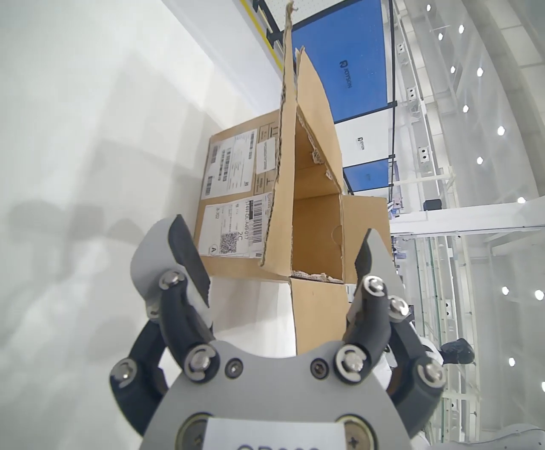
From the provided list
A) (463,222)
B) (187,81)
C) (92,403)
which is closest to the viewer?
(92,403)

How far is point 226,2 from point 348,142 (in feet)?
8.352

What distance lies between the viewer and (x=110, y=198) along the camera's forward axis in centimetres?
21.2

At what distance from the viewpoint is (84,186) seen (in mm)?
192

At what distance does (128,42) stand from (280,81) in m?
2.246

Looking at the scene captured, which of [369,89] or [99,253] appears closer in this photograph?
[99,253]

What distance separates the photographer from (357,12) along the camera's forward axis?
1.677 meters

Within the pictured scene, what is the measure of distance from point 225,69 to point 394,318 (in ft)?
5.536

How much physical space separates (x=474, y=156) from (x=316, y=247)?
22.581ft

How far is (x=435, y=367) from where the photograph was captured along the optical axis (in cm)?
6.6

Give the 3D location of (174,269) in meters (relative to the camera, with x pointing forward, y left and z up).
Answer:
(0.086, 0.044, -0.019)

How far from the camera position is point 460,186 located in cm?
497.7

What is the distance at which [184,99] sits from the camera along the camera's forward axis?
0.303 metres

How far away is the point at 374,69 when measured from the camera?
2.155 m

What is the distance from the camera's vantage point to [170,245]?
3.64 inches

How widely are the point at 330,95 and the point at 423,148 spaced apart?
4.156 meters

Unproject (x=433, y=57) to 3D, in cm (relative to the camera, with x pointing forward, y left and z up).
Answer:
(522.6, -439.5, 472.7)

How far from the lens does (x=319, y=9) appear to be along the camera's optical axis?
168.6 cm

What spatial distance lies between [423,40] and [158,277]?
27.892ft

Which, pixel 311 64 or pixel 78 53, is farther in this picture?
pixel 311 64

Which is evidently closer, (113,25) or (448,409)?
(113,25)

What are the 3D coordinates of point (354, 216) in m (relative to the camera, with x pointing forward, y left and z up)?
(0.510, -0.196, 0.022)

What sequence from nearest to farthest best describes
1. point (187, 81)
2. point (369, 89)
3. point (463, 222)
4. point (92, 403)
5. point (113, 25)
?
point (92, 403) → point (113, 25) → point (187, 81) → point (369, 89) → point (463, 222)
